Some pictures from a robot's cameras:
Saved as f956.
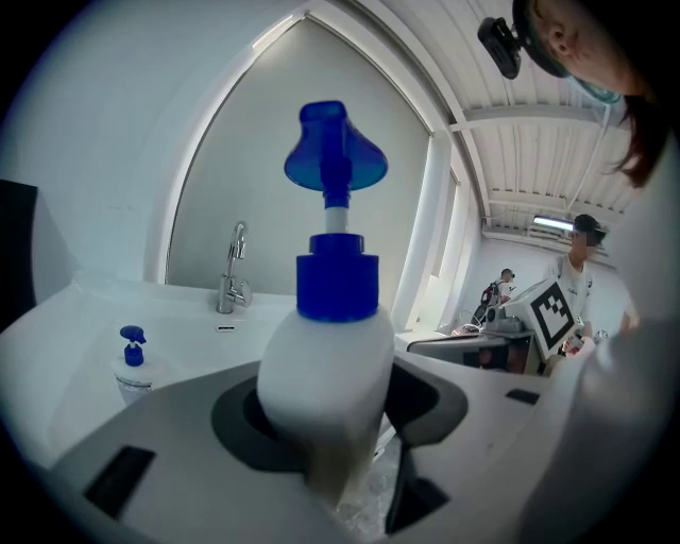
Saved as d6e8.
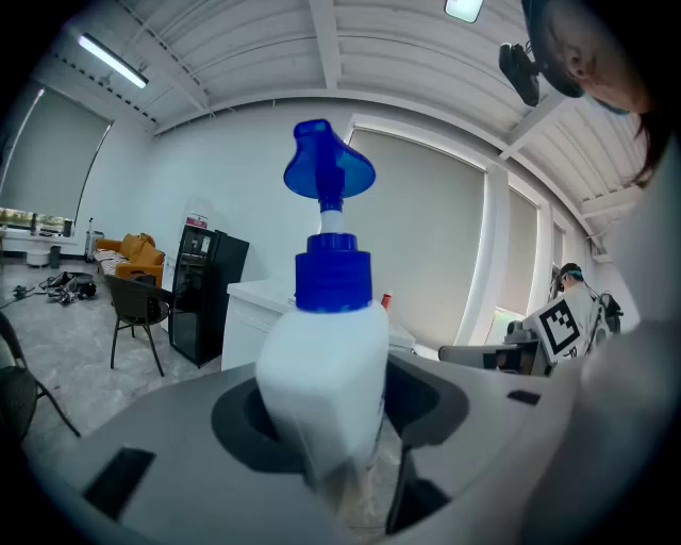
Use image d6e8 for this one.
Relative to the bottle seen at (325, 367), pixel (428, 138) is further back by 126 centimetres.
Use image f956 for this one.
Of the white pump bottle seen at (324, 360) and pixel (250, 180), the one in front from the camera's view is the white pump bottle seen at (324, 360).
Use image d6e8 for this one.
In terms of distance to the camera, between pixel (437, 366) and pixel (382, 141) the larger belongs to pixel (382, 141).
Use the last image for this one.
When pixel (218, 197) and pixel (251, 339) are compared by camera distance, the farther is pixel (218, 197).
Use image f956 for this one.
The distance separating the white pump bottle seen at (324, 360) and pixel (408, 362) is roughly 5 centimetres.
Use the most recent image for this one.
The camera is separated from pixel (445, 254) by 136 centimetres.
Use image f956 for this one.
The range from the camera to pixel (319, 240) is 8 centimetres.
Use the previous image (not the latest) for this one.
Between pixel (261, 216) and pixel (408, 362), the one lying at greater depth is pixel (261, 216).
